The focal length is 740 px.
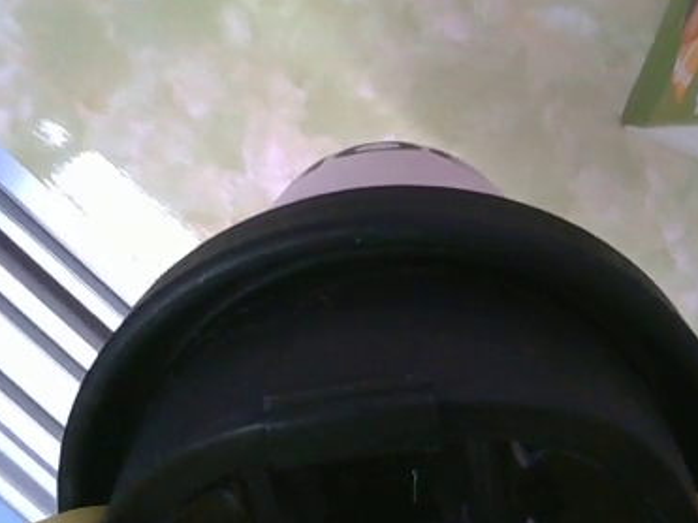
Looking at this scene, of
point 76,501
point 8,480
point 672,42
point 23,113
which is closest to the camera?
point 76,501

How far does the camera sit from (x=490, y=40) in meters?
0.30

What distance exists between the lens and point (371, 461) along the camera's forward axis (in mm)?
75

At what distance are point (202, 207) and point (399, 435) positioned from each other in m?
0.27

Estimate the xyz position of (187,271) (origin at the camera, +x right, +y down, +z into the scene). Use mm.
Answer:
(-18, 1, 84)

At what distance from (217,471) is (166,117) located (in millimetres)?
270

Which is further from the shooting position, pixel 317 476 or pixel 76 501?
pixel 76 501

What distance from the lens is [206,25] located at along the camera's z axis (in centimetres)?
31.1

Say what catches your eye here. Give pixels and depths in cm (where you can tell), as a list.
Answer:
- round black lid [403, 424]: 6.7 cm
- pale cup [384, 175]

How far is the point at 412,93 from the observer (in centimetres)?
30.5

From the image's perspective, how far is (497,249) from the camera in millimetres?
82

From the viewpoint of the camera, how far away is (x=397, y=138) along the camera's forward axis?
12.14 inches

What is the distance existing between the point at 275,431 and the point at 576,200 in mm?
261

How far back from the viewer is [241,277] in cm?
8.4

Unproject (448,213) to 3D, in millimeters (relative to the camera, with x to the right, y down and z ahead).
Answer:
(11, -5, 81)

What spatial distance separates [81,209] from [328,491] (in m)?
0.28

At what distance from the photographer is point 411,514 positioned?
0.249 ft

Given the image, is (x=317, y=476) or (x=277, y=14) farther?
(x=277, y=14)
